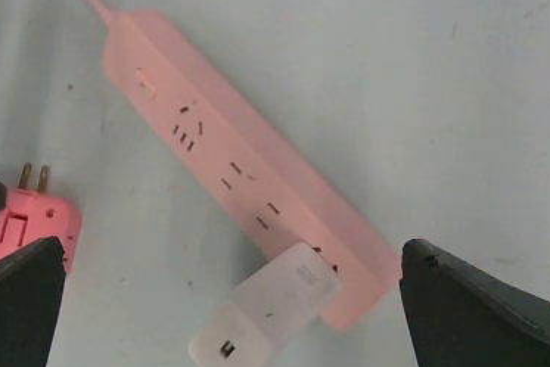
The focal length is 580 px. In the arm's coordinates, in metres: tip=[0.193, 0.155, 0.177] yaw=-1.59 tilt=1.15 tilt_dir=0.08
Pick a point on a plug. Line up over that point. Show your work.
Plug: pixel (289, 292)
Where the gripper would land: (287, 286)
Error right in the picture ≈ 0.001 m
Error up in the picture ≈ -0.002 m
Picture right, in the arm's axes = (cos(yaw), sin(yaw)) = (cos(-1.59), sin(-1.59)) = (-0.019, -1.000)
Picture up, in the arm's axes = (-sin(yaw), cos(yaw)) = (1.000, -0.019)
Move = error right · picture right + error up · picture up = 0.001 · (-0.019, -1.000) + (-0.002) · (1.000, -0.019) = (-0.002, -0.001) m
New position = tip + move = (0.193, 0.155) + (-0.002, -0.001) = (0.191, 0.154) m
Distance to move = √((-0.002)² + (-0.001)²) = 0.002 m
Already lined up (within 0.02 m)? 0.002 < 0.02, so yes
